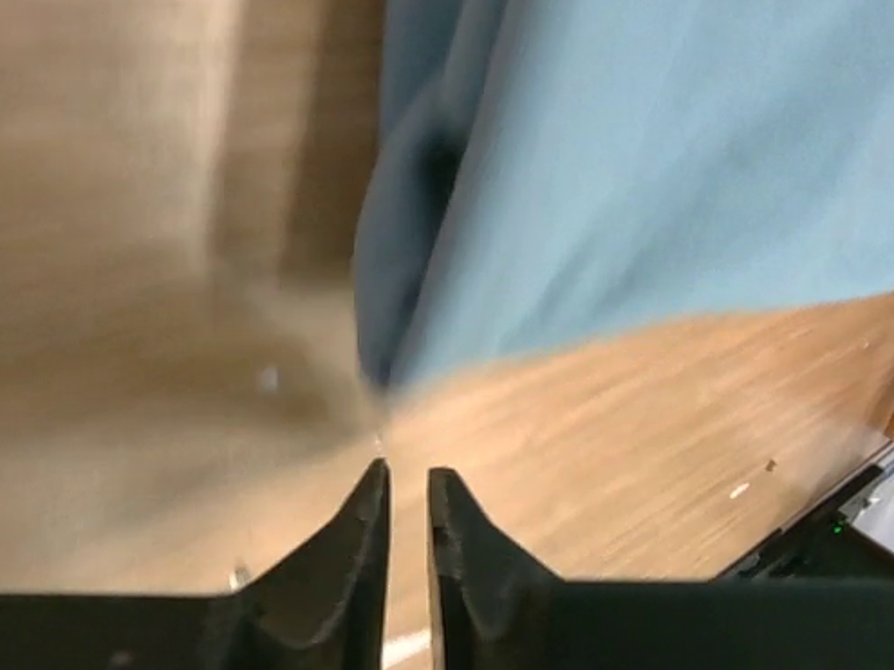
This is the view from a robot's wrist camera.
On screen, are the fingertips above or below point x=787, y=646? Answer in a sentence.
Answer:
In the photo, the fingertips are above point x=787, y=646.
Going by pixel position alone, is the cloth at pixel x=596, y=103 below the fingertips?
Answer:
No.
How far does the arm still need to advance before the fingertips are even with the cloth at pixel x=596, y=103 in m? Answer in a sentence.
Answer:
I'd say 0.024 meters.
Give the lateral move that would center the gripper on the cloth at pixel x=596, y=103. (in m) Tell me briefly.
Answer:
Roughly 0.030 meters to the right.
